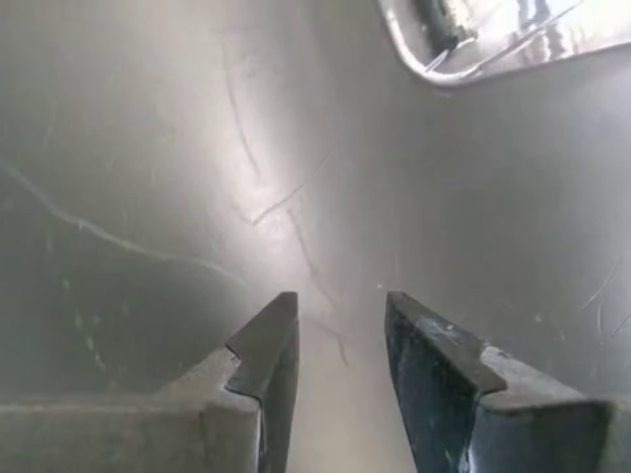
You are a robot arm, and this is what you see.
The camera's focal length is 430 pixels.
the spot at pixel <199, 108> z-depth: 18.2 centimetres
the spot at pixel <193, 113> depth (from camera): 18.1 centimetres
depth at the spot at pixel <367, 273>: 19.4 centimetres
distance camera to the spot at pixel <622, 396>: 22.6 centimetres
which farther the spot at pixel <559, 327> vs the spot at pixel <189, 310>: The spot at pixel <559, 327>
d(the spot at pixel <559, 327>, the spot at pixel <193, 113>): 20.5 centimetres
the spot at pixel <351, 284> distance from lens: 19.1 centimetres
